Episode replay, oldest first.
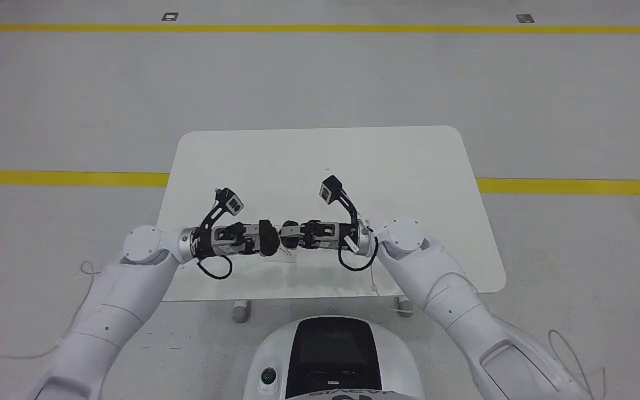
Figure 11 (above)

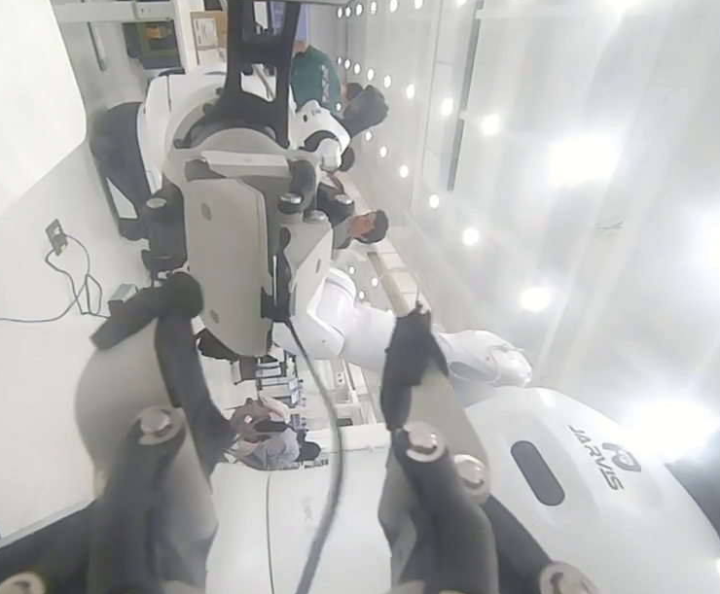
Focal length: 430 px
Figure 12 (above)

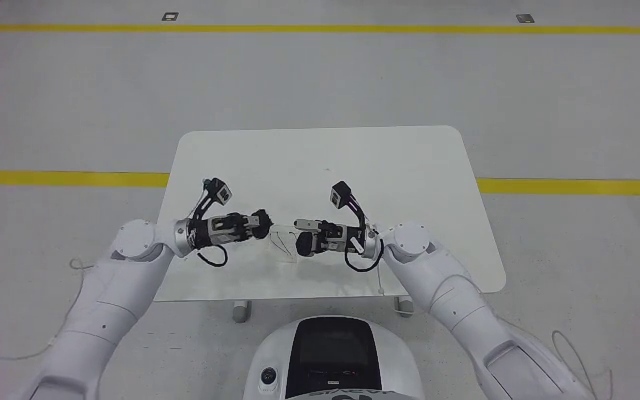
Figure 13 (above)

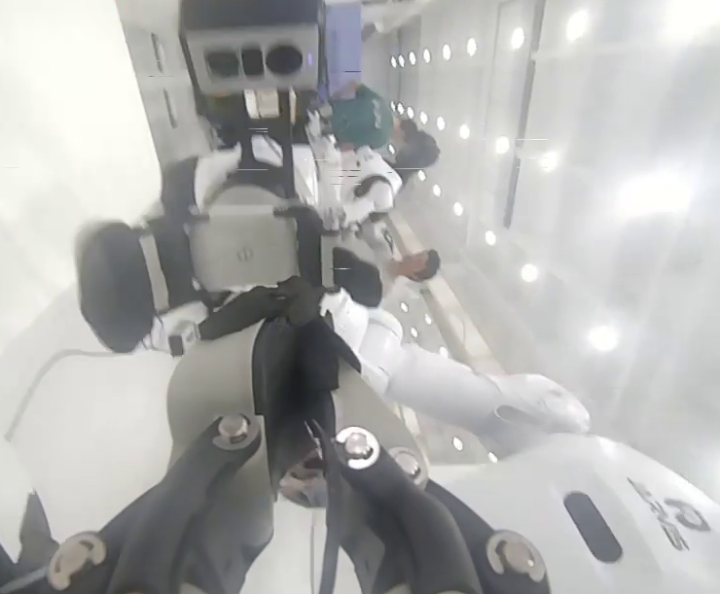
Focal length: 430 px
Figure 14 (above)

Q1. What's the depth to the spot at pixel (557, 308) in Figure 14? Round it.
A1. Roughly 5.5 m.

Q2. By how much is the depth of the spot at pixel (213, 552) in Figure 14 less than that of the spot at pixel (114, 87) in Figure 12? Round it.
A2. 2.5 m.

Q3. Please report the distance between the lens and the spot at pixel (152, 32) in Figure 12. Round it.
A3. Roughly 2.7 m.

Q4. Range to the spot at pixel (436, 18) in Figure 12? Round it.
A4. Roughly 6.2 m.

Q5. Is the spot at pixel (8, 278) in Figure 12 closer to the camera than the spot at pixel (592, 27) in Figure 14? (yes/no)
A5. Yes.

